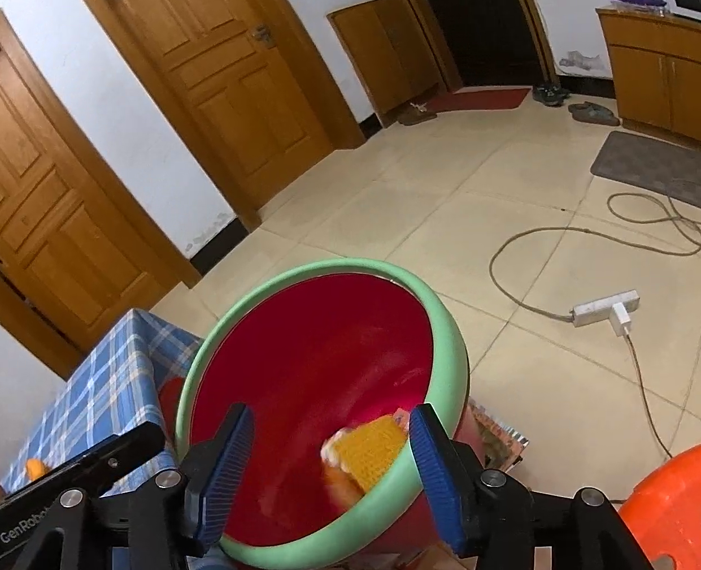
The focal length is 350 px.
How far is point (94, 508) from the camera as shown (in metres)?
0.06

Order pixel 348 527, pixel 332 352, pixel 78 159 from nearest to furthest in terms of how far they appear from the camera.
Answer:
pixel 348 527
pixel 332 352
pixel 78 159

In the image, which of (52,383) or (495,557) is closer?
(495,557)

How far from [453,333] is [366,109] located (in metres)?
2.29

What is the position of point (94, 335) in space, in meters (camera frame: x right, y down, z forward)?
(-1.530, 0.261, 1.668)

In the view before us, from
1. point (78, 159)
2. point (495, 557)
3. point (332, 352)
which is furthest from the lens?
point (78, 159)

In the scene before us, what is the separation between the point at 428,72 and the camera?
2271 mm

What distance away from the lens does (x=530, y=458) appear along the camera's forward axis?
54.6 cm

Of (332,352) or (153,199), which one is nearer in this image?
(332,352)

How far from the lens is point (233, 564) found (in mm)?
151

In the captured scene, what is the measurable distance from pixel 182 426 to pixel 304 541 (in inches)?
6.92

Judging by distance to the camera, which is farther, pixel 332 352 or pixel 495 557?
pixel 332 352

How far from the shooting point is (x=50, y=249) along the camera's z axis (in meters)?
1.38

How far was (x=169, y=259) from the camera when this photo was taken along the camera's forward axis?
1.64 metres

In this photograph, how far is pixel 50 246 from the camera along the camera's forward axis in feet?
4.52

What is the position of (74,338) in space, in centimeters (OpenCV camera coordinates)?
(-165.3, 27.5, 159.4)

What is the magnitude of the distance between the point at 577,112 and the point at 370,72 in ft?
4.30

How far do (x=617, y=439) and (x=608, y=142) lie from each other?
1.29m

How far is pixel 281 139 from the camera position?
2049mm

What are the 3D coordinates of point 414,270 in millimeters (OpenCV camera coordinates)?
(202, -49, 1087)

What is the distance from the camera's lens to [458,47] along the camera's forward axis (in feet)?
6.92

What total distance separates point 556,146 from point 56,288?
8.653 feet

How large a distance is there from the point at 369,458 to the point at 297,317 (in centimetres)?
18.2
